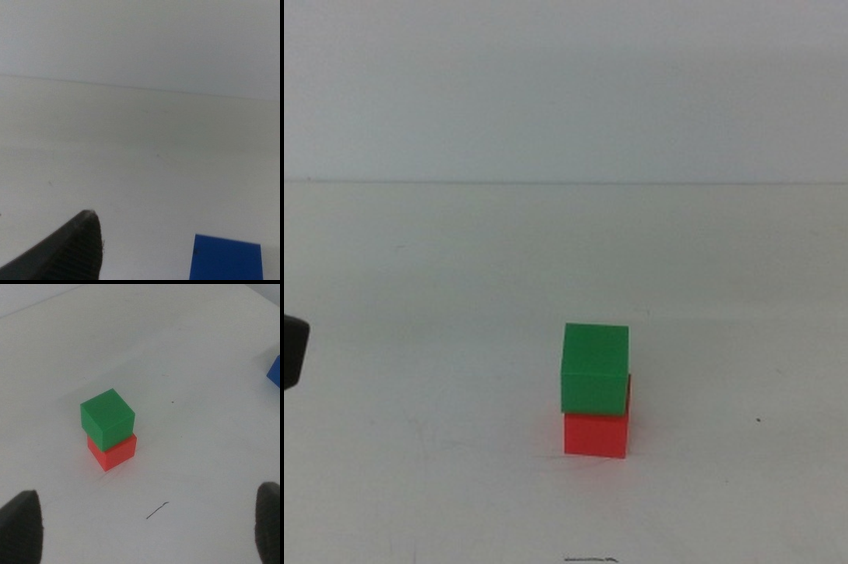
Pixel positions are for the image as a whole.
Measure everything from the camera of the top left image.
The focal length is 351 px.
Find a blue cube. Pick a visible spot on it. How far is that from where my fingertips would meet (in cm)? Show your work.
Where the fingertips would meet: pixel (210, 233), depth ≈ 11.9 cm
Blue cube: pixel (227, 257), depth ≈ 25.5 cm
Forward = object depth - fingertip depth = 25.5 - 11.9 = 13.6 cm
Right of the fingertips ≈ 2.0 cm
Down from the fingertips ≈ 5.4 cm
Straight-line distance = √(forward² + right² + down²) = √(13.6² + 2.0² + 5.4²) = 14.8 cm
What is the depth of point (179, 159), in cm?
45.2
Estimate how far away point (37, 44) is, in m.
0.615
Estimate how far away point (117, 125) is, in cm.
51.5
